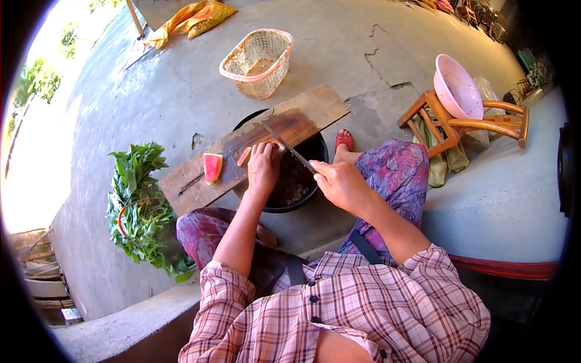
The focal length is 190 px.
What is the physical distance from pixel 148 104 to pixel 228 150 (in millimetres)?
1173

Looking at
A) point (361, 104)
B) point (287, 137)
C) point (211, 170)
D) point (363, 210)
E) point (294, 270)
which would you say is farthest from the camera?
point (361, 104)

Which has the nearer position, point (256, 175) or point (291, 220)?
point (256, 175)

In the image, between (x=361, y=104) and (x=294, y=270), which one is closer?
(x=294, y=270)

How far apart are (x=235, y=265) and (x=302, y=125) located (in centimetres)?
39.7

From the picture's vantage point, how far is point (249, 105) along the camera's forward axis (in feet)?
3.257

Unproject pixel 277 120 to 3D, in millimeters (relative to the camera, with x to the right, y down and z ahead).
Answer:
(-33, -142, 522)

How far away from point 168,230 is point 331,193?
0.635m

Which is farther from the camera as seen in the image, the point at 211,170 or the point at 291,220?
the point at 291,220

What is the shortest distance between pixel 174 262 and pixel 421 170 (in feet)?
2.863

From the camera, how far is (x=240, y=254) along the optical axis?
347 mm

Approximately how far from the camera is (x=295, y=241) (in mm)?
838

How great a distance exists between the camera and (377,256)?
37.9 cm

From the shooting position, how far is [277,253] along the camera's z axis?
18.75 inches

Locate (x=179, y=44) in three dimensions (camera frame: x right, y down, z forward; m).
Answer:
(-1.061, -1.213, 1.253)

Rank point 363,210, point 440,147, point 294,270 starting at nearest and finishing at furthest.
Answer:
point 363,210, point 294,270, point 440,147

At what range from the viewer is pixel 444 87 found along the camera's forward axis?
1.662ft

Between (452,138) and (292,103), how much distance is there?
0.719 metres

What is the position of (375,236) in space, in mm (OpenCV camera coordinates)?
(217, 167, 414)

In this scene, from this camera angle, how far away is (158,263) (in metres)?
0.534

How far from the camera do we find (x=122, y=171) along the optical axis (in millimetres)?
552

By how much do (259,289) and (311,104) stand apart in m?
0.519

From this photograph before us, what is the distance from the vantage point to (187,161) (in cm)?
50.5
